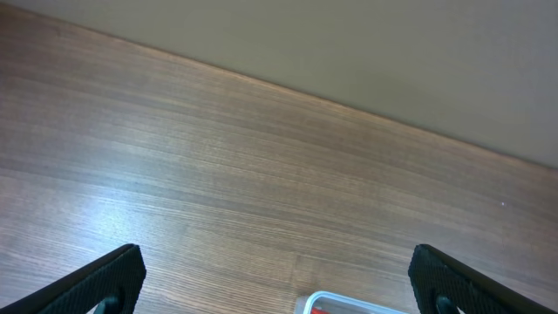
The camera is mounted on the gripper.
Q1. Find the depth of pixel 354,144. [cm]
A1. 50.6 cm

Q2. From this vantage point, how far off is pixel 166,16 in cm?
A2. 45.2 cm

Q3. Pixel 335,276 or pixel 434,205: which one is farther away from the camera?
A3. Pixel 434,205

